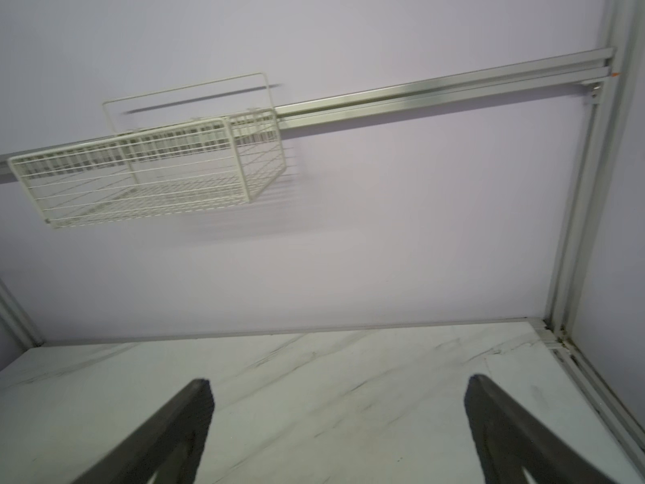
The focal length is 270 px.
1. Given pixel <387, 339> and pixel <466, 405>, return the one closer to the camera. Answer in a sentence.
Of pixel <387, 339> and pixel <466, 405>, the camera is closer to pixel <466, 405>.
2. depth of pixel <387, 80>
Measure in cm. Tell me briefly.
The distance between the lens and pixel <387, 80> is 36.6 cm.
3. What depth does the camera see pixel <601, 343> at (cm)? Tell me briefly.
The photo places pixel <601, 343> at a depth of 39.8 cm.
